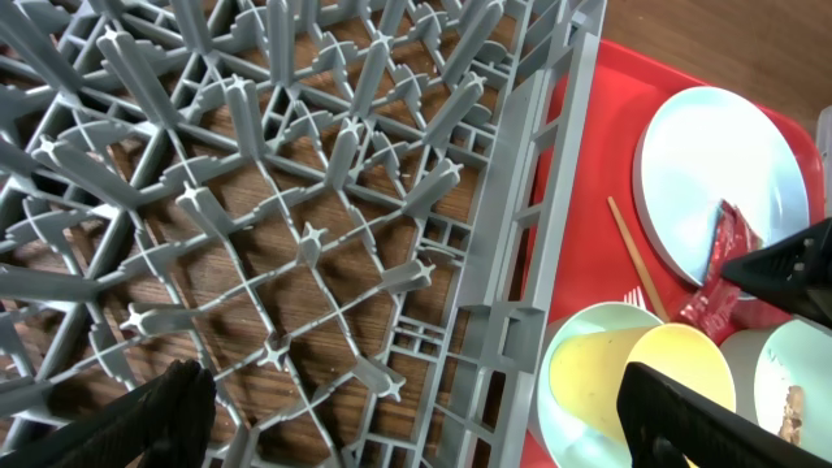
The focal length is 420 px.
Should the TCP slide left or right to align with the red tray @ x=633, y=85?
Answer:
Right.
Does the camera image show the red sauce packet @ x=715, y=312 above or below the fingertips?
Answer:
Above.
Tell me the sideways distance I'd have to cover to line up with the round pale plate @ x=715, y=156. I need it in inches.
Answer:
10.6 inches to the right.
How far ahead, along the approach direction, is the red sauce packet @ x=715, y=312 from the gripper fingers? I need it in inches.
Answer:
8.3 inches.
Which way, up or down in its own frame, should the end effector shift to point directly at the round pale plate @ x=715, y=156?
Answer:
Down.
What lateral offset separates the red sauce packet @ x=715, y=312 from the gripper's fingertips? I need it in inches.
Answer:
9.8 inches to the right.
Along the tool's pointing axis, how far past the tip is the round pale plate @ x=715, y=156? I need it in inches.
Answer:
11.8 inches.
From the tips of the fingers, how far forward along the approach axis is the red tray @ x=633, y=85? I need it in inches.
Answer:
12.7 inches.
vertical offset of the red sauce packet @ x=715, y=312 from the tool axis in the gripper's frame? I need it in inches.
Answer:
5.4 inches down.
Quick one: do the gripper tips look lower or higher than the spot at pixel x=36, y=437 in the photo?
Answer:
Higher.
